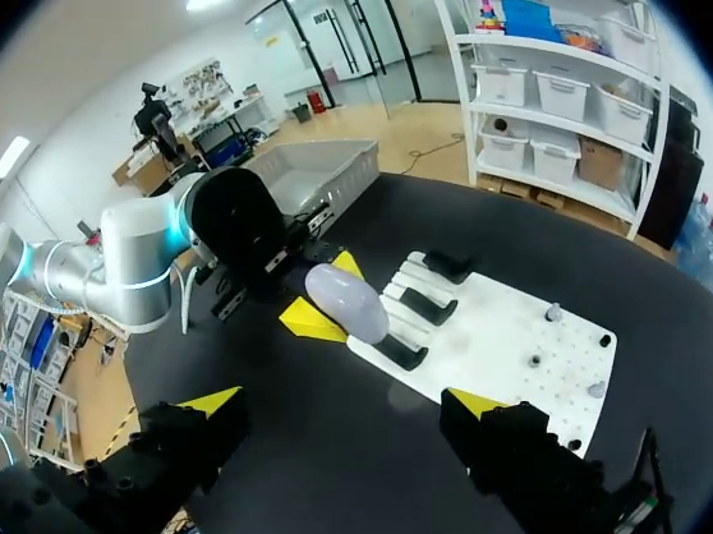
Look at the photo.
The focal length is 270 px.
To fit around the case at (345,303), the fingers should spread 27 millimeters.
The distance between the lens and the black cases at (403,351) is 262 millimeters.
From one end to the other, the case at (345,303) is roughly 58 millimeters.
